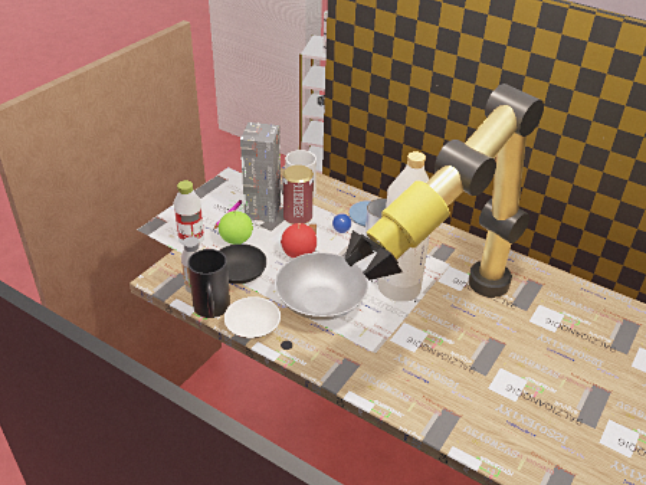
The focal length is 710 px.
What distance separates the bowl @ (243, 262) from the camera? [meters] Just the number. 1.47
How far is the box @ (261, 170) from me, looking through this camera? [meters] Just the number. 1.50
What distance separates the mug @ (209, 287) from the camera? [meters] Just the number. 1.28
If you stretched a string from the box @ (261, 170) straight to the mug @ (209, 287), how long would it be? [meters] Just the number. 0.33
Depth estimate for the bottle @ (189, 213), please. [meters] Just the number. 1.46
Is point (495, 183) at a shallower depth than point (275, 383)? (Y/N) Y
What's the depth to point (502, 190)? [meters] Just the number. 1.26
Any idea how far the bowl @ (243, 262) is from the bottle @ (189, 213)? [meters] Just the number. 0.15
